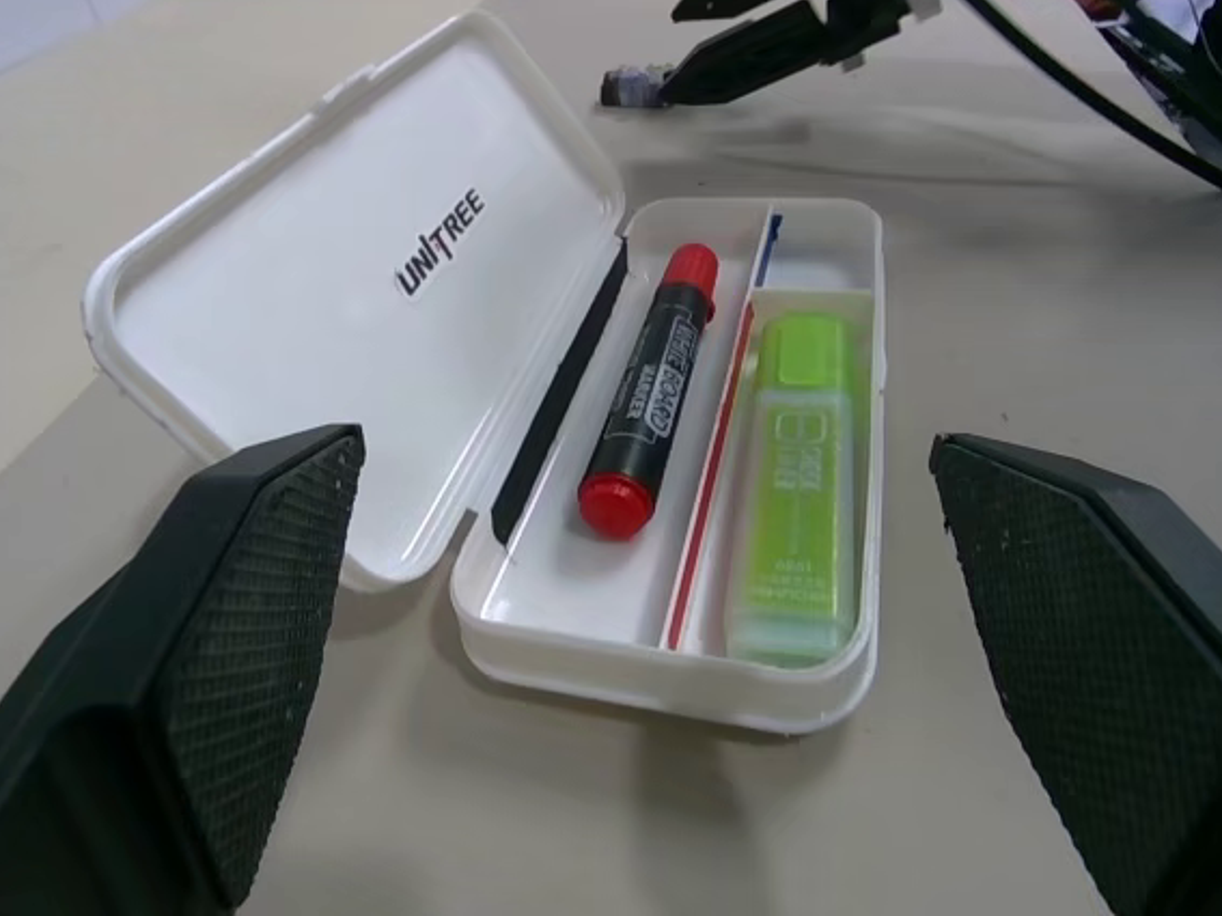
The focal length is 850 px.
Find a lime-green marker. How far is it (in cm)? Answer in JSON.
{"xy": [794, 602], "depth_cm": 17.3}
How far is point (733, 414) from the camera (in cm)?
23.8
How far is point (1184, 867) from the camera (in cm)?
6.2
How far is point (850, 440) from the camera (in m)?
0.216
